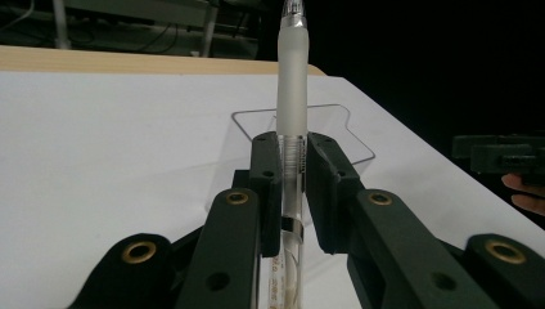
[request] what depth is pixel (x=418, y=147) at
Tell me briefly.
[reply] Seen from the camera, pixel (x=418, y=147) lies at a depth of 20.2 in.
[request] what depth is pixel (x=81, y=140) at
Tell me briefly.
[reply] Seen from the camera, pixel (x=81, y=140) lies at a depth of 10.3 in.
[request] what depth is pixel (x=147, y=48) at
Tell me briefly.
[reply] Seen from the camera, pixel (x=147, y=48) lies at a depth of 68.1 in.
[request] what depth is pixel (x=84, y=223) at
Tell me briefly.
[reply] Seen from the camera, pixel (x=84, y=223) lies at a depth of 8.2 in.
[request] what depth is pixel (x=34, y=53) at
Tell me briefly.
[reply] Seen from the camera, pixel (x=34, y=53) lies at a depth of 14.4 in.
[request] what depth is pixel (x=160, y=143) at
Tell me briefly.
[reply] Seen from the camera, pixel (x=160, y=143) lies at a depth of 11.5 in.
